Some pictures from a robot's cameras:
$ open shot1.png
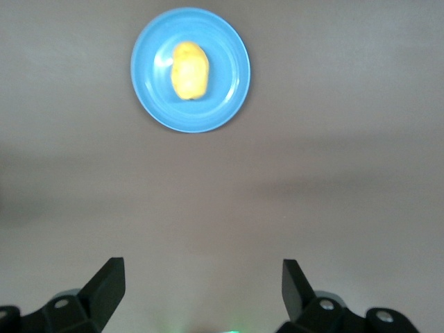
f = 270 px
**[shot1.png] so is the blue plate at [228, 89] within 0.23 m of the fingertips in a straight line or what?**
no

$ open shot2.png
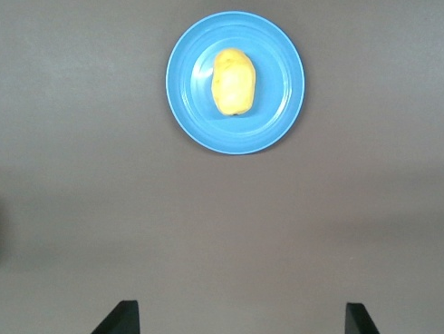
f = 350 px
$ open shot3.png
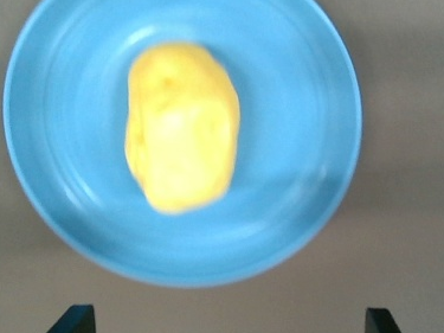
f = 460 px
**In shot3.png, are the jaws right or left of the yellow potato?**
right

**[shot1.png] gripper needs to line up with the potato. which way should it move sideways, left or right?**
left

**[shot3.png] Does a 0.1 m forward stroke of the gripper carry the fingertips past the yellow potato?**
yes

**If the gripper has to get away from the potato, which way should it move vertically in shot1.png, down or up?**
down

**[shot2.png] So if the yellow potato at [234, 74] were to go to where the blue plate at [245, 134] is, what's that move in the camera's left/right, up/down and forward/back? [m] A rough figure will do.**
right 0.01, down 0.07, forward 0.06

